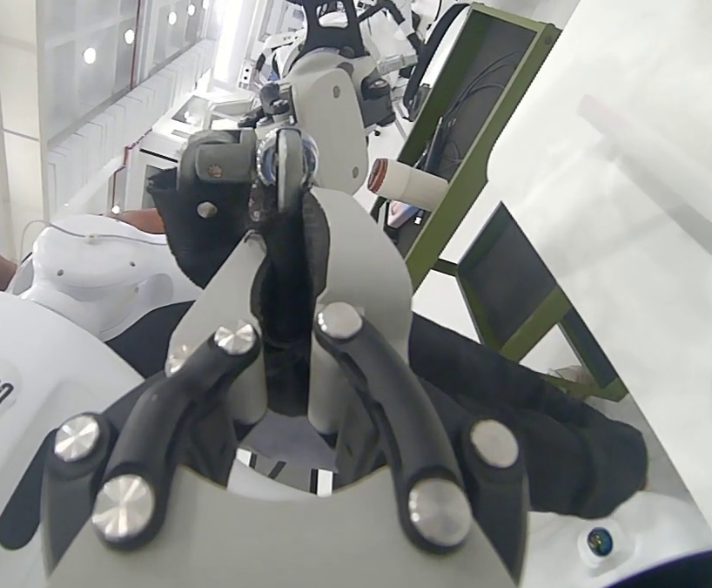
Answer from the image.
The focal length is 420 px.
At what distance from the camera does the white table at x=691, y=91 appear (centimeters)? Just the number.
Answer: 33.6
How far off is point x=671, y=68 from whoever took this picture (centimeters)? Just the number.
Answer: 35.7
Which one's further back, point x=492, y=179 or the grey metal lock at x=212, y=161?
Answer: point x=492, y=179
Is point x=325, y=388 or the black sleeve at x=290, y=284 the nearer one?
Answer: point x=325, y=388
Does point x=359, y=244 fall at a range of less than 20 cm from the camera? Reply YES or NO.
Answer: YES
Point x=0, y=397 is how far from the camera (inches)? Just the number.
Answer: 9.1
